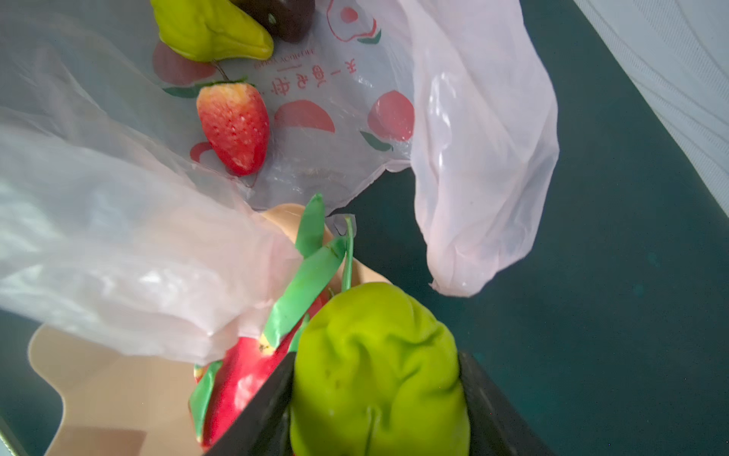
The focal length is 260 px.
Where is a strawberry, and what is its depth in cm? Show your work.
Location: (231, 108)
Endpoints: (206, 136), (268, 118)
Size in pixels = sqrt((268 - 206)^2 + (136 - 118)^2) = 65 px
True size: about 5.5 cm
Distance from the camera = focal length * true size / size in pixels = 260 * 5.5 / 65 = 22.0 cm
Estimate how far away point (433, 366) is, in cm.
8.0
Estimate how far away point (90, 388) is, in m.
0.180
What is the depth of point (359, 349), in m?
0.078
